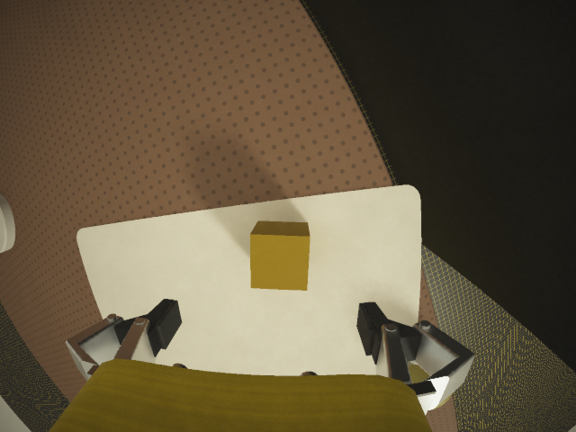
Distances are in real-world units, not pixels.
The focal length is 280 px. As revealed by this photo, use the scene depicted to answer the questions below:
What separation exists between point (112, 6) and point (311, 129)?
277 mm

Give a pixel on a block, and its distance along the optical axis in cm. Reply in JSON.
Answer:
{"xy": [280, 256], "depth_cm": 21.9}

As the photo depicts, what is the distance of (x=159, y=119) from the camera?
244 mm

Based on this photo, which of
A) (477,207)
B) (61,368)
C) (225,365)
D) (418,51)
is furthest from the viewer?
(477,207)

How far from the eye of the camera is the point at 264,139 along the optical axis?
24.6cm

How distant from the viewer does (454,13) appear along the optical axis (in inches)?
12.21

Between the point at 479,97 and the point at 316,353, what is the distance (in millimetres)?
471

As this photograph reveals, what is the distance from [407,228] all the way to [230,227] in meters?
0.171

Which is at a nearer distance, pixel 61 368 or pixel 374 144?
pixel 374 144

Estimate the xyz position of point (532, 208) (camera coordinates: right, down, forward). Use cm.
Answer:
(41.3, -1.3, 35.1)

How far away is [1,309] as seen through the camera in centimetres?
136.9

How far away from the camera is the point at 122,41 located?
22.6cm

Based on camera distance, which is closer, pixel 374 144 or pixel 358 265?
pixel 374 144

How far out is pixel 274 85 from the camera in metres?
0.236

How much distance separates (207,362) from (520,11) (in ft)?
1.901

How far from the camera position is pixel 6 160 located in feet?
0.839

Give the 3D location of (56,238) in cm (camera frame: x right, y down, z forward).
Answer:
(-29.7, 2.9, 27.6)

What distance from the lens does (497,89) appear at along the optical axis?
0.322 m
